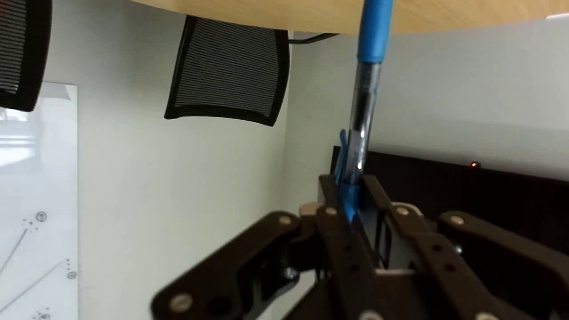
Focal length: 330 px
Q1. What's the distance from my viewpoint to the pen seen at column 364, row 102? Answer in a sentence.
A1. The pen seen at column 364, row 102 appears at a camera distance of 0.14m.

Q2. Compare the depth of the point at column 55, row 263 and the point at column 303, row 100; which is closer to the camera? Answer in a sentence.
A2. The nearer to the camera, of the point at column 55, row 263 and the point at column 303, row 100, is the point at column 55, row 263.

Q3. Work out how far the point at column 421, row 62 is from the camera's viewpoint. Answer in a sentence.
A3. The estimated depth of the point at column 421, row 62 from the camera is 1.39m.

